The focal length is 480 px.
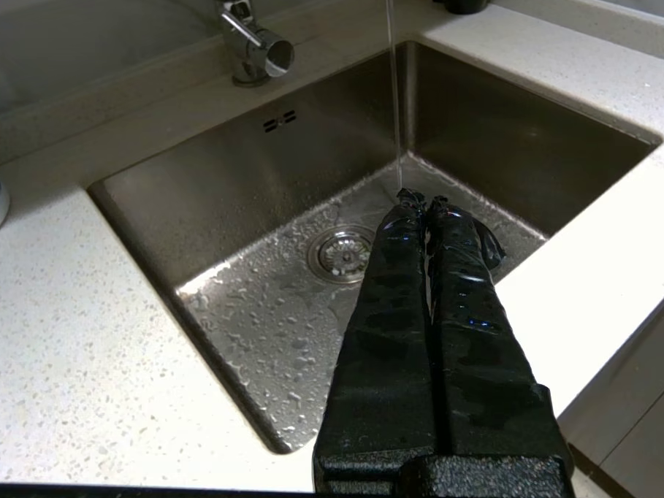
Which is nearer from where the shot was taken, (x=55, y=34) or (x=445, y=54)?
(x=55, y=34)

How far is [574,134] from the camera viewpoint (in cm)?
55.7

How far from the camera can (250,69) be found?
595mm

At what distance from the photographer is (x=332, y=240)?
685mm

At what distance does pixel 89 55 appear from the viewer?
56.0cm

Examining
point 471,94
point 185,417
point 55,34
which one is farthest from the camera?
point 471,94

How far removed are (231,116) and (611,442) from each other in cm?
84.1

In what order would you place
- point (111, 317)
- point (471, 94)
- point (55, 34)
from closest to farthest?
point (111, 317)
point (55, 34)
point (471, 94)

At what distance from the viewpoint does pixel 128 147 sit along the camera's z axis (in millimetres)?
553

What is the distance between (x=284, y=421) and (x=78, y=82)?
445mm

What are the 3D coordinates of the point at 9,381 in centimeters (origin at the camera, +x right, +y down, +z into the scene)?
(-23.1, 9.6, 36.5)

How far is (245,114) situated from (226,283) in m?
0.218

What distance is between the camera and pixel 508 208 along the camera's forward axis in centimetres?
67.9

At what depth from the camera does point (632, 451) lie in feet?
2.569

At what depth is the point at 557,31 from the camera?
2.167 ft

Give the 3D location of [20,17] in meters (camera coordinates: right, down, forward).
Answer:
(-0.312, -0.234, 0.511)

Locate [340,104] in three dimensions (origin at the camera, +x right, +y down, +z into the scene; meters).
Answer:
(0.014, -0.199, 0.657)

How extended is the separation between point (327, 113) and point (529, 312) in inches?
15.91

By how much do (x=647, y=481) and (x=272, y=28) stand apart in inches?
38.54

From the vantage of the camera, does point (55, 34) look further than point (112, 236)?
Yes

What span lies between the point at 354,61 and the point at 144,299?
0.432 meters

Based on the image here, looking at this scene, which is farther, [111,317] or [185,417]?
[111,317]

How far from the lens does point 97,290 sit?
40.7 centimetres
